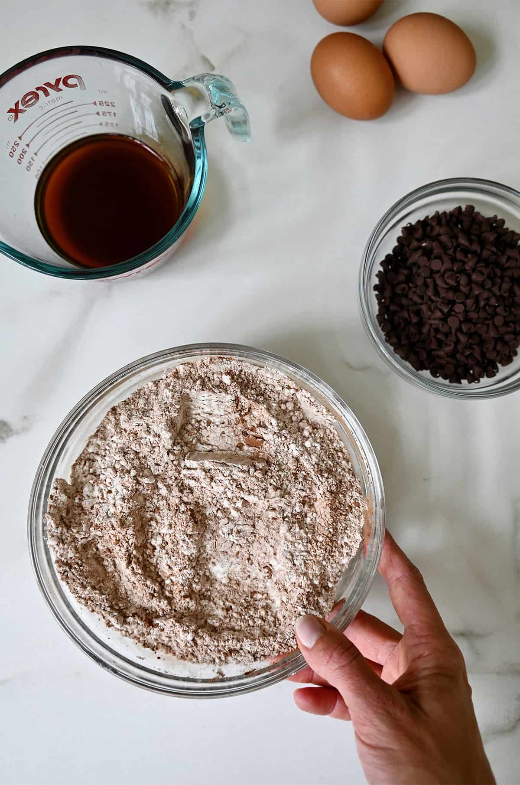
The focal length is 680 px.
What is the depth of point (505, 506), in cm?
40.0
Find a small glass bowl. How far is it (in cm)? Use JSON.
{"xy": [131, 652], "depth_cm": 34.7}
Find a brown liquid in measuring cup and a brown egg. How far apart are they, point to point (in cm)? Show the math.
Brown liquid in measuring cup: at (107, 199), depth ≈ 36.8 cm
Brown egg: at (430, 53), depth ≈ 38.1 cm
Gap across the image ≈ 19.8 cm
Depth gap = 38.1 - 36.8 = 1.3 cm
Straight-line distance = √(gap across the image² + depth gap²) = √(19.8² + 1.3²) = 19.8 cm
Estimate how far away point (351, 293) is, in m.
0.403
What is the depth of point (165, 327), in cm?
39.7
